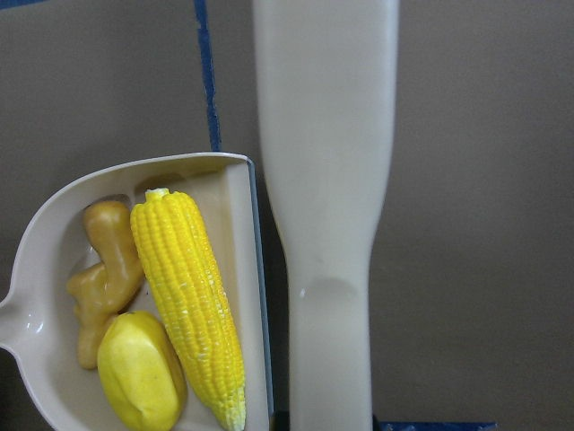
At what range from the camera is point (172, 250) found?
0.931 feet

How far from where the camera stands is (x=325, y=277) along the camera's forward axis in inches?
5.90

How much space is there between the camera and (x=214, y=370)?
0.287 metres

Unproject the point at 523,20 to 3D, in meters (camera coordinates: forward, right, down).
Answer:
(0.293, 0.167, -0.137)

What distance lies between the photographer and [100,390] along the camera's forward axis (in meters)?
0.324

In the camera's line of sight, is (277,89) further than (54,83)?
No

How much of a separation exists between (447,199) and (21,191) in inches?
14.62

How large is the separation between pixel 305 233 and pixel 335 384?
0.182ft

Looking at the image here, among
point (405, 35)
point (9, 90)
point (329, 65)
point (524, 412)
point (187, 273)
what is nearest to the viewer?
point (329, 65)

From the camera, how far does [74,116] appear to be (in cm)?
35.8

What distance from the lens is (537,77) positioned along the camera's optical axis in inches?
11.69

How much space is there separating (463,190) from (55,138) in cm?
34.5

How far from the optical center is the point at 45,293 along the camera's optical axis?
1.093 ft

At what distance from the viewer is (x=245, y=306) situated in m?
0.319

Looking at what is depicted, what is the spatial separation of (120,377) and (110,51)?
256mm

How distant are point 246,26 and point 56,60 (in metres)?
0.168

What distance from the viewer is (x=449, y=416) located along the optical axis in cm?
34.6

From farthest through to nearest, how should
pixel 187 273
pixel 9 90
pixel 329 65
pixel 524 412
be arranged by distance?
1. pixel 9 90
2. pixel 524 412
3. pixel 187 273
4. pixel 329 65

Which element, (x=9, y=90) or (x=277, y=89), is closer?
(x=277, y=89)

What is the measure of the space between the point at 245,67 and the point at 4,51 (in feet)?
0.711

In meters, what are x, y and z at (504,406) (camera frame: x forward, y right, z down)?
(0.338, 0.177, 0.157)

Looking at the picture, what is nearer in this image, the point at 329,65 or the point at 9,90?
the point at 329,65

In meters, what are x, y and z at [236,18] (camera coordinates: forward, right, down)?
(0.324, -0.040, -0.153)
